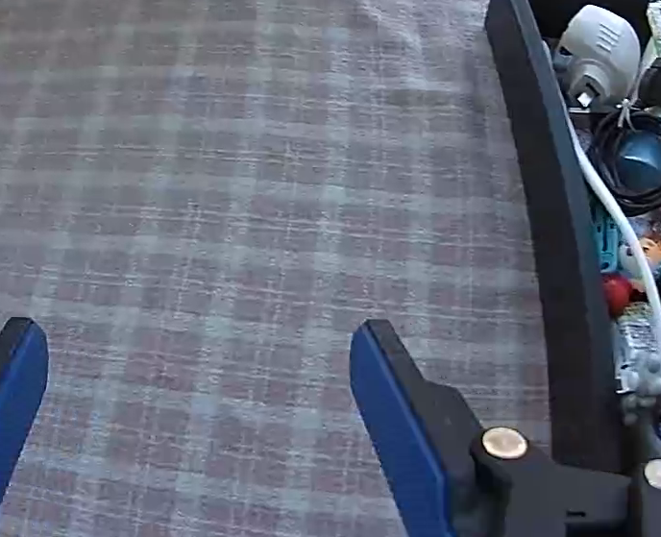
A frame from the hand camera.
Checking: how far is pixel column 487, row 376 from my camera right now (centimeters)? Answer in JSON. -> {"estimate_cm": 28.5}
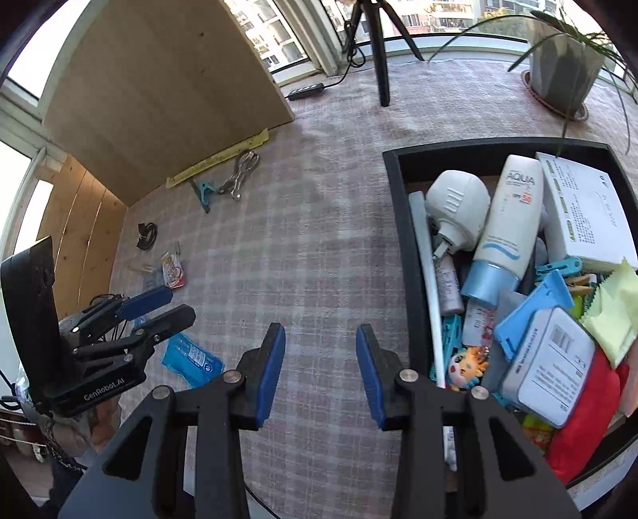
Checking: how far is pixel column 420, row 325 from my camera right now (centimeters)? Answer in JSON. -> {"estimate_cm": 16.2}
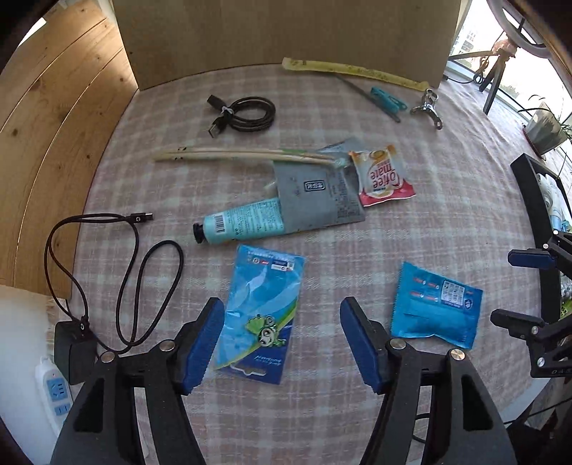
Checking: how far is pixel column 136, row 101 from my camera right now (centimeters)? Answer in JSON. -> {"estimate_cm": 27.6}
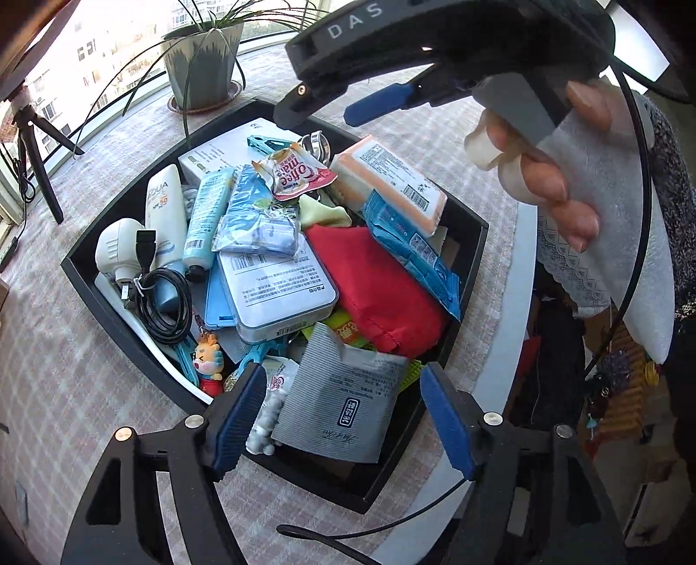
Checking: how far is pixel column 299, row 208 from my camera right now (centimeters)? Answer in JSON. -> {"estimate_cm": 20.5}
